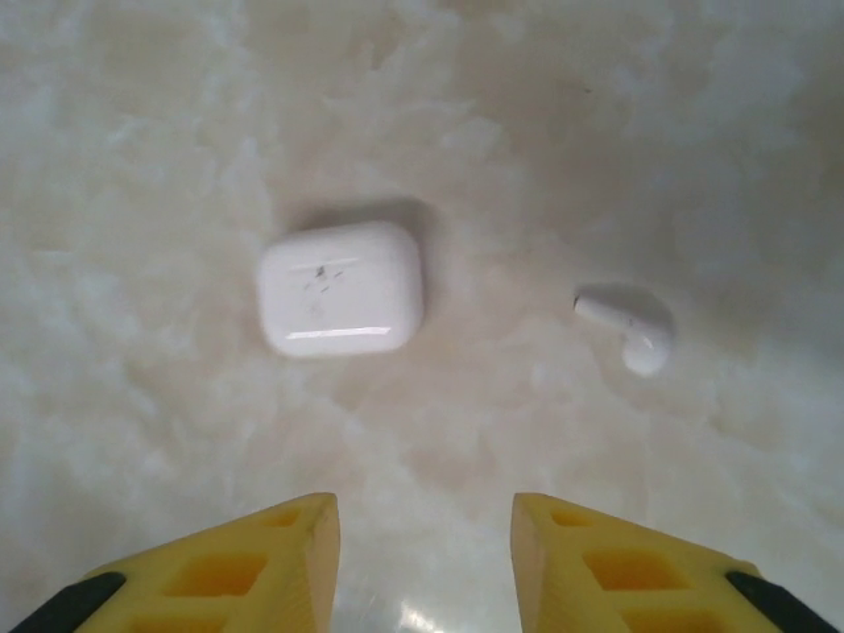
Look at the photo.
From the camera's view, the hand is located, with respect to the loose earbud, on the left.
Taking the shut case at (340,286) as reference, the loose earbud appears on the right side in the photo.
